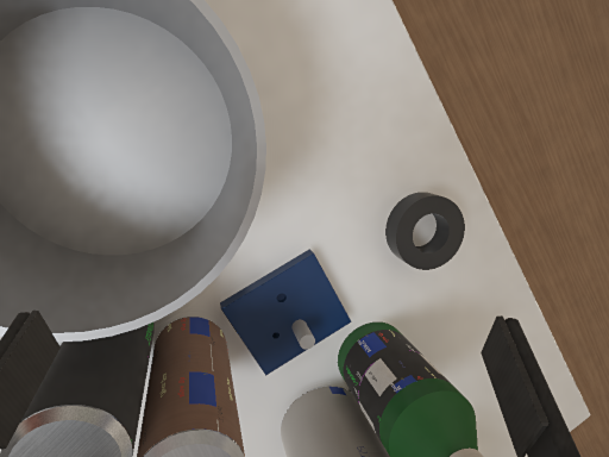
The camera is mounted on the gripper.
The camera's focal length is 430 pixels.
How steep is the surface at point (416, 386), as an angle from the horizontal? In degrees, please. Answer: 90
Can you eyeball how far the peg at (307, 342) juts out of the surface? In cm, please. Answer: 2.5
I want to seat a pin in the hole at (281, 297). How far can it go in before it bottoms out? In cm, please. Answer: 0.4
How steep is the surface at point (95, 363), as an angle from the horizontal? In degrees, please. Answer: 90
